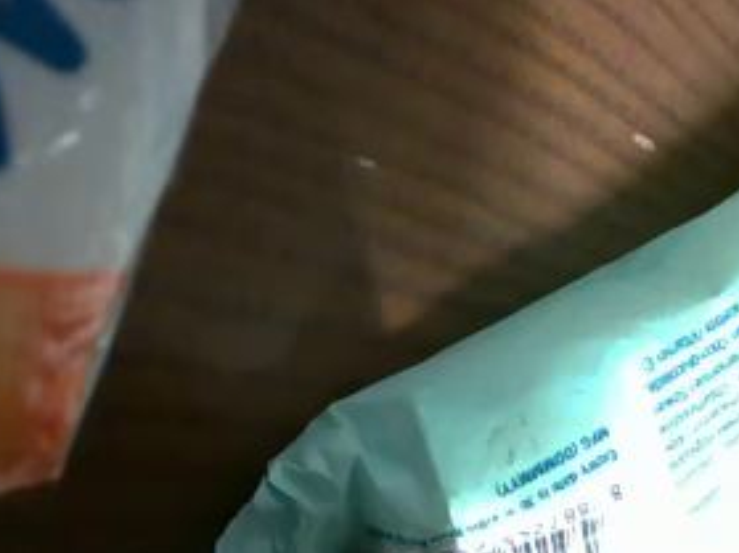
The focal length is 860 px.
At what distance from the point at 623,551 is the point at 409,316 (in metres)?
0.045

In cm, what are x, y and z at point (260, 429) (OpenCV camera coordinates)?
(-1.0, 1.4, 8.0)

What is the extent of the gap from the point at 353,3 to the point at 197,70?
1.5 centimetres

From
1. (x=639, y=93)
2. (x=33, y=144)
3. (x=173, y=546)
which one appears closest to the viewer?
(x=33, y=144)

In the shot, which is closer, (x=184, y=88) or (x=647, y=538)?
(x=184, y=88)

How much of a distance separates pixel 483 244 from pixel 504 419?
0.019 m

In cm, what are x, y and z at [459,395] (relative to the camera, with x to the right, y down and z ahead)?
(0.9, 1.2, 8.9)

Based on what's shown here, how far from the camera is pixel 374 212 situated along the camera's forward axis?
80mm

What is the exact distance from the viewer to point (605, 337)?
98mm

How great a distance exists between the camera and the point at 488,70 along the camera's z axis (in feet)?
0.273

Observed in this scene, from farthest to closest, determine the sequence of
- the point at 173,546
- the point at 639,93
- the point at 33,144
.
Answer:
the point at 639,93 → the point at 173,546 → the point at 33,144

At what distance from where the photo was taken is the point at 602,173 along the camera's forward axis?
102 millimetres

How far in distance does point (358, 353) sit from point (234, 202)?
0.076ft

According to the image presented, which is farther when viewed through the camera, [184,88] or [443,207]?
[443,207]

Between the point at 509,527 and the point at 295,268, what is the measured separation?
0.039m

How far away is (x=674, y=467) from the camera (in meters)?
0.107

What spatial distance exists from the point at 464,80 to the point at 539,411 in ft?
0.118

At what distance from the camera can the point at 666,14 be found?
0.325 feet

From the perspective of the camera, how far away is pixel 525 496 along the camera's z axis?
0.093 m

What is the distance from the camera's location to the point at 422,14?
7.5 centimetres

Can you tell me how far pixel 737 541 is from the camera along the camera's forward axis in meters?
0.121

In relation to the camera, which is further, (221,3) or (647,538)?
(647,538)

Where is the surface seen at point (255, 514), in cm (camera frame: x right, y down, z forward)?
(-1.1, 2.3, 8.2)
